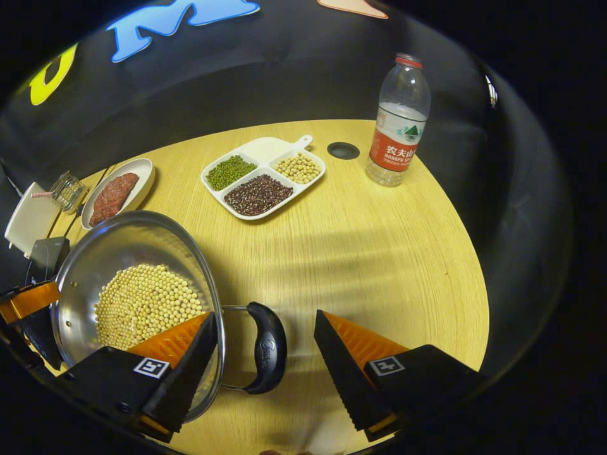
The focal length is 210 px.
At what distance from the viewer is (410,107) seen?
17.5 cm

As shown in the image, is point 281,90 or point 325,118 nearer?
point 281,90

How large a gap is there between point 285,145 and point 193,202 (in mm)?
195

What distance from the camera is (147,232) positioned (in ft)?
0.595

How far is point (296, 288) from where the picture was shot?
19.8 centimetres

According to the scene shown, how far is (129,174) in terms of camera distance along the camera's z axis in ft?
1.038

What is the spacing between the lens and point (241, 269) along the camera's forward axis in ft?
0.694

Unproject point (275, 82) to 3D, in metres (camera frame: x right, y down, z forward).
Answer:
(-0.040, -0.358, 0.332)

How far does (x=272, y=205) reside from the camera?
251 mm

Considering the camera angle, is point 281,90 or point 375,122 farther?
point 375,122

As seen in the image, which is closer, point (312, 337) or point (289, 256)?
point (312, 337)

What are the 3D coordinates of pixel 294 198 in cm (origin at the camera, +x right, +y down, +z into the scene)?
(-1.2, -4.5, 27.5)

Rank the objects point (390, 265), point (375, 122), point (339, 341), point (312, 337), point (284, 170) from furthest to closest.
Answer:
point (375, 122) → point (284, 170) → point (390, 265) → point (312, 337) → point (339, 341)

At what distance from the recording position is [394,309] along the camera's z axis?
18.1 centimetres

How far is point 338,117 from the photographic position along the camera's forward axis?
0.431 m

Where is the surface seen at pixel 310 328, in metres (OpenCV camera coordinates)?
(0.010, 0.109, 0.173)

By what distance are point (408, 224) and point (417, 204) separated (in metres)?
0.049

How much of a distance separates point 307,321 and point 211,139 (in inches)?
18.50

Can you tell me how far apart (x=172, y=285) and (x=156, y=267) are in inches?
1.66

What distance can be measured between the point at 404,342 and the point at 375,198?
0.684ft

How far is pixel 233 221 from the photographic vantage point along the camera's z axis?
0.831 ft

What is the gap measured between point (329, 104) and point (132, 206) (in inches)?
19.08

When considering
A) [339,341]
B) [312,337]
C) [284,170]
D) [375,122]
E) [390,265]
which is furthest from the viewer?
[375,122]
